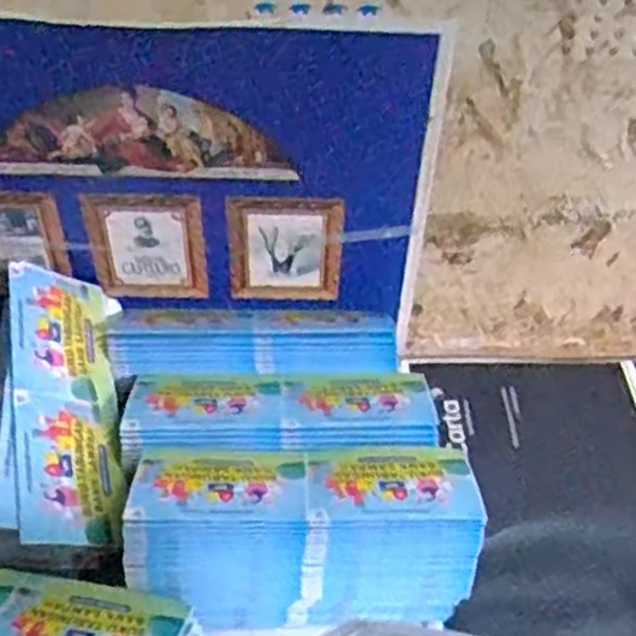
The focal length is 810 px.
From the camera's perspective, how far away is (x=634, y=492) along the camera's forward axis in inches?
35.25

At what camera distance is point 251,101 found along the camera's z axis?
2.540 feet

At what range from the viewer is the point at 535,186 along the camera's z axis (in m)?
0.851

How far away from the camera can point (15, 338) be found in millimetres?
812

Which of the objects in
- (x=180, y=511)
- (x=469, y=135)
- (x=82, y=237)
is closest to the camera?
(x=180, y=511)

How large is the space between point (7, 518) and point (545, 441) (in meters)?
0.589

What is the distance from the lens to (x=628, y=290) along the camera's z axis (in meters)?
0.966

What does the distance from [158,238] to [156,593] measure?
379mm

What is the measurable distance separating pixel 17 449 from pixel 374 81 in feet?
1.547

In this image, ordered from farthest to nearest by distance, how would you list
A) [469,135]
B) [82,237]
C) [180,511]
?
[82,237] > [469,135] > [180,511]

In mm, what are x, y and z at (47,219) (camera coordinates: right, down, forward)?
(-290, -105, 879)

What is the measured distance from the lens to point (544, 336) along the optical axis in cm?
100.9

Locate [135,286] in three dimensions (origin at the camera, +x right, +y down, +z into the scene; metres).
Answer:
(-0.210, -0.036, 0.940)

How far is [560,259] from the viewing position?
36.26 inches

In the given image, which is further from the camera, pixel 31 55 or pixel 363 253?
pixel 363 253

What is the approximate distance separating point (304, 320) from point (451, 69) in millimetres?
303

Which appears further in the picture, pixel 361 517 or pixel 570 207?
pixel 570 207

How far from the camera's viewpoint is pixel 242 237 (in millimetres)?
895

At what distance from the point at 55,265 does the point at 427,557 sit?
1.694 ft

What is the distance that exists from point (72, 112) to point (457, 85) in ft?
1.207

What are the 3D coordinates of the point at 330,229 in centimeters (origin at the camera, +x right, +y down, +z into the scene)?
(1.3, -9.7, 88.9)

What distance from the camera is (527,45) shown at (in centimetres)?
73.9

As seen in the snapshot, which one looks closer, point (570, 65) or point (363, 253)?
point (570, 65)
